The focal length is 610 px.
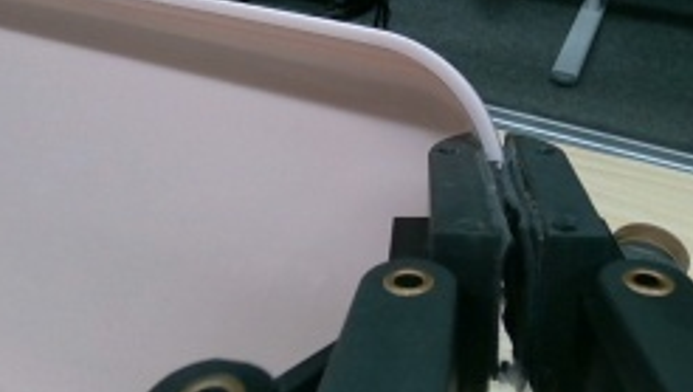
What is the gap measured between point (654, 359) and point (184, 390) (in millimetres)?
44

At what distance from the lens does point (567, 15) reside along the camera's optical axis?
1.73 m

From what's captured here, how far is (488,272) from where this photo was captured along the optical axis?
0.255 feet

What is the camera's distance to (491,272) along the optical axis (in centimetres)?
7.8

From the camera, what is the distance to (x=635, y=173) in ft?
1.36

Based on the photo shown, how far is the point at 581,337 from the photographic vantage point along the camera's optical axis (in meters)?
0.08

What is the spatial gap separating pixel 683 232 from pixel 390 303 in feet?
1.23

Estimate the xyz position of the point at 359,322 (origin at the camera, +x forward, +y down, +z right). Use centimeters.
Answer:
(6.5, 1.3, 0.2)

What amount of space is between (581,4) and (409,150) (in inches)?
72.32

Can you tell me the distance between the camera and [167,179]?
0.610ft

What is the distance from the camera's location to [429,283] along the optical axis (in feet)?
0.23

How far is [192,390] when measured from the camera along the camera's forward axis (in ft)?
0.20

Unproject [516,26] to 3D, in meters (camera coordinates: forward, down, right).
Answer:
(1.711, -0.494, 0.498)

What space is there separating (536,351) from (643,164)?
39.4cm

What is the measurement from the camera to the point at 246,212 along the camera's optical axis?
17.6 cm

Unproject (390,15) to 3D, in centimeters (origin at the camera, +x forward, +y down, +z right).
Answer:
(181.3, -54.4, 13.3)
